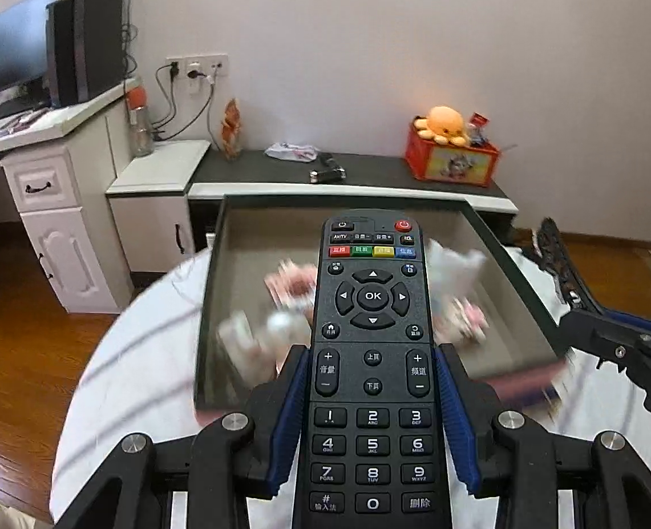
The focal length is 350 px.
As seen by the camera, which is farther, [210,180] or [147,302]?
[210,180]

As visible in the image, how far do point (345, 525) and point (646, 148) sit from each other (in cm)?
242.0

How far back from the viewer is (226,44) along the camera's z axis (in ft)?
3.526

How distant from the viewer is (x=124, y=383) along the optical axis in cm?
24.1

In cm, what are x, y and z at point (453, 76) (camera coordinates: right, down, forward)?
(49.2, -76.1, 119.7)

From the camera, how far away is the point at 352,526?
0.076m

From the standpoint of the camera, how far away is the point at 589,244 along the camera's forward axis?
1.832 metres

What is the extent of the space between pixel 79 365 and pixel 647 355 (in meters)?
1.374

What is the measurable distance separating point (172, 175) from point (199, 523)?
1203mm

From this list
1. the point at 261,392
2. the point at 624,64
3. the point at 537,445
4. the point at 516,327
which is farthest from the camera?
the point at 624,64

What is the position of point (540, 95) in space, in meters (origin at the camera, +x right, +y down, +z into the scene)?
(0.943, -0.771, 1.230)

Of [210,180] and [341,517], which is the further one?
[210,180]

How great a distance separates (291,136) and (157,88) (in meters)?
0.590

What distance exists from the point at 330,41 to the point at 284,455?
1340 millimetres

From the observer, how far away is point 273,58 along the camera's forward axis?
113.2 cm

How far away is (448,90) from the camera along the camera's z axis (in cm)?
124.1

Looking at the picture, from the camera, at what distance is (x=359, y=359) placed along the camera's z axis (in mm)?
112

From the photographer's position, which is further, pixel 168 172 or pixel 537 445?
pixel 168 172

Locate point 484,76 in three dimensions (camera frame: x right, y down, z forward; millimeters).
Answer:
(633, -784, 1190)

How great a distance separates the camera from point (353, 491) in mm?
84

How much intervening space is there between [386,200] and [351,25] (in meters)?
1.044

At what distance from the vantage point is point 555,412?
0.240 meters

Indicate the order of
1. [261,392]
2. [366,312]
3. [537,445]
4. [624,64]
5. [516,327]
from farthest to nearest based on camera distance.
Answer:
[624,64]
[516,327]
[366,312]
[261,392]
[537,445]
